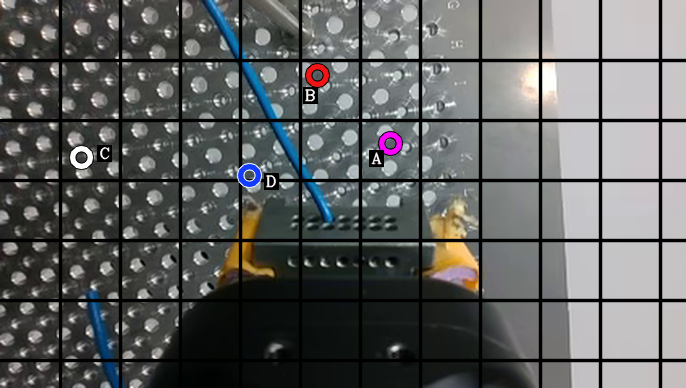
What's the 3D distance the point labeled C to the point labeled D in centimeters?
Close to 10.1 cm.

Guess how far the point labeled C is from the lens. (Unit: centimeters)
Around 28.7 cm.

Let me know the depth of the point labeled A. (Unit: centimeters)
It's 27.1 cm away.

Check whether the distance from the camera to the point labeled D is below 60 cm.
Yes

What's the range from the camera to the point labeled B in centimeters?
26.7 cm.

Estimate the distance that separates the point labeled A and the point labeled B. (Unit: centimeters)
Somewhere around 5.5 cm.

